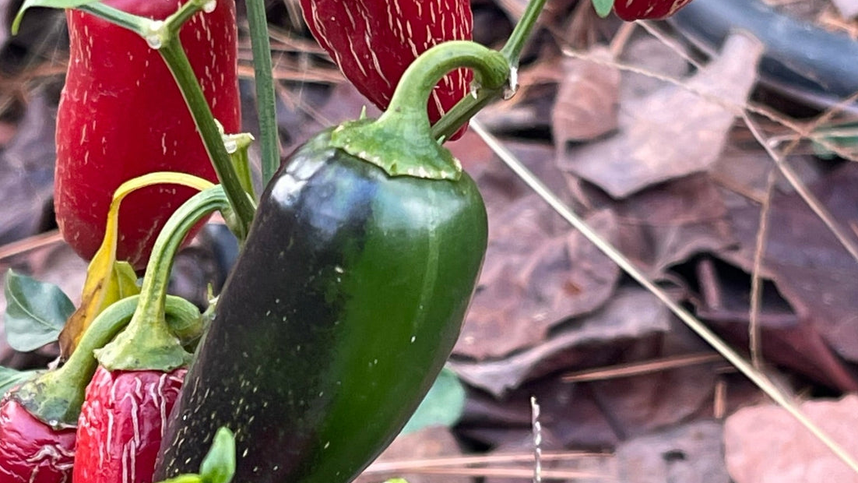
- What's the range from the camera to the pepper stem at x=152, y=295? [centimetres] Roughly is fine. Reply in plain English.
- I'd estimate 31 cm.
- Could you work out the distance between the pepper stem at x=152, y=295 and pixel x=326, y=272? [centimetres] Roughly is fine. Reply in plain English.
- It comes to 5 cm.
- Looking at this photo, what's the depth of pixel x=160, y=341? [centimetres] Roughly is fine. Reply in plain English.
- The camera is 31 cm from pixel x=160, y=341.
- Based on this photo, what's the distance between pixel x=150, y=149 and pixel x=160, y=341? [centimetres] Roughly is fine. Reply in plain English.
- Straight line: 4 cm.
